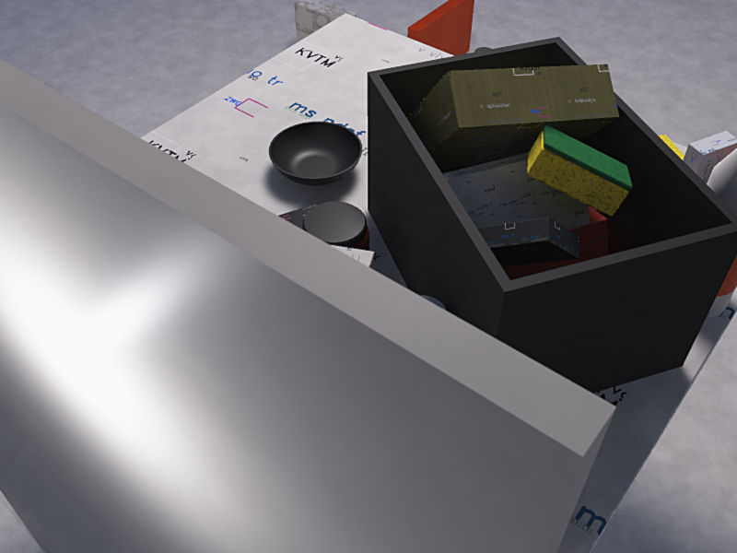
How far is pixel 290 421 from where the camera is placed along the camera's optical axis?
319 millimetres

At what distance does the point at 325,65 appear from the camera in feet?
4.437

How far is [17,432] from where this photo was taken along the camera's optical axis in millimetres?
820

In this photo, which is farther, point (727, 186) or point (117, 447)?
point (727, 186)

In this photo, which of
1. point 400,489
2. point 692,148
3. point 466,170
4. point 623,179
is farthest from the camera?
point 692,148

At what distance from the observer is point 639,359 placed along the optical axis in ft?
2.812

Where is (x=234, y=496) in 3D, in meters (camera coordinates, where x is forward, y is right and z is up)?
(0.436, -0.076, -0.124)

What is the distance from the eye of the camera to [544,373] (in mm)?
223

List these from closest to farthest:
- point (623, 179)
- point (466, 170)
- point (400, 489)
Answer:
point (400, 489) → point (623, 179) → point (466, 170)

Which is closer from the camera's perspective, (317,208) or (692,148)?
(317,208)

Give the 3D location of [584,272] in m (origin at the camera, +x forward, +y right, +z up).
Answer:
(0.705, 0.197, 0.004)

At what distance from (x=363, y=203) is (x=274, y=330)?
833 mm

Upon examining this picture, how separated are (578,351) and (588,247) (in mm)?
180

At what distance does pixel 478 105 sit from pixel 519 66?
0.663 feet

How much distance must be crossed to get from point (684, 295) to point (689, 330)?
75 millimetres

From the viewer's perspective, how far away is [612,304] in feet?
2.488

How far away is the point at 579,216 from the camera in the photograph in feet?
2.933

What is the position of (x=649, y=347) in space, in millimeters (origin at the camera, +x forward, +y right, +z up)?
(845, 307, -78)

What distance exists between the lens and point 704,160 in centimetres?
104.4

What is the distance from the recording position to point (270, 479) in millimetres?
379

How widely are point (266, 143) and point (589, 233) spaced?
0.527 meters

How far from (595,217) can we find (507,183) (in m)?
0.139

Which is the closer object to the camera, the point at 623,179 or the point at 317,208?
the point at 623,179
